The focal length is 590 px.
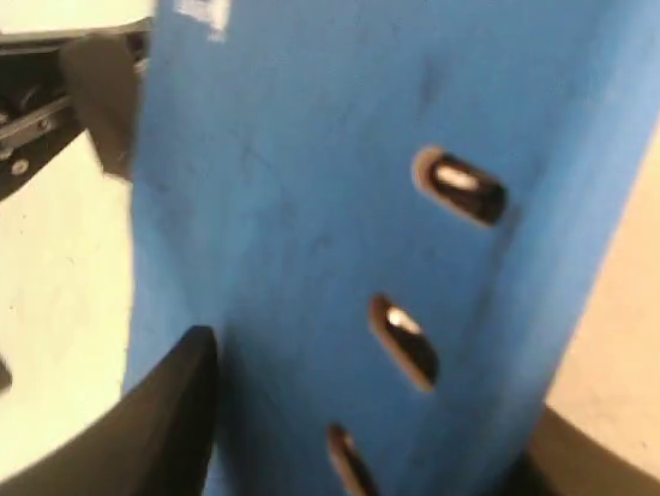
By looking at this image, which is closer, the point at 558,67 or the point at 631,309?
the point at 558,67

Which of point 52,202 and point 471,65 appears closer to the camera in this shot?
point 471,65

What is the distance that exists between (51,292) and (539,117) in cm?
32.0

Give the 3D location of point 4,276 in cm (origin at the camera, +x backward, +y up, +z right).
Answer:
(-37.3, -1.7, -20.2)

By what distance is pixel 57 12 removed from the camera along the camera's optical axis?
0.45 meters

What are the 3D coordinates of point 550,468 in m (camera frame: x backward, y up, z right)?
(-0.067, -0.024, 0.024)

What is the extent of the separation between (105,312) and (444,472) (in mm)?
245

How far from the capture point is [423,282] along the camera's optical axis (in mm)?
69

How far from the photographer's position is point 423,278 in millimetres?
69

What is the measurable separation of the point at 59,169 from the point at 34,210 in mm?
31

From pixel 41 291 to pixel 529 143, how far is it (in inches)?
13.00

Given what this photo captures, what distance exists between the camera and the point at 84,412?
270 millimetres

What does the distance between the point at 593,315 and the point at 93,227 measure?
0.847ft

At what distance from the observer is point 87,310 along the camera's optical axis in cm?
29.5

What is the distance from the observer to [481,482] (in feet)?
0.22

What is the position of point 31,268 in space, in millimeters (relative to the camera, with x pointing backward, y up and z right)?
(-350, -12, -174)

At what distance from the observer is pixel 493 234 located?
0.201ft

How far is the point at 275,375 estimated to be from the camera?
93 millimetres

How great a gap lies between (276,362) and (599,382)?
8.2 centimetres

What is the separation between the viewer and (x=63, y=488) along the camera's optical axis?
2.53 inches

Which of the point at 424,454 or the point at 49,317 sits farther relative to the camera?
the point at 49,317

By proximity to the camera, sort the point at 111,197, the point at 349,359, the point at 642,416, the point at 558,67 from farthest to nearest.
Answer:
the point at 111,197
the point at 642,416
the point at 349,359
the point at 558,67

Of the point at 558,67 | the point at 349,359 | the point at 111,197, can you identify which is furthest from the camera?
the point at 111,197
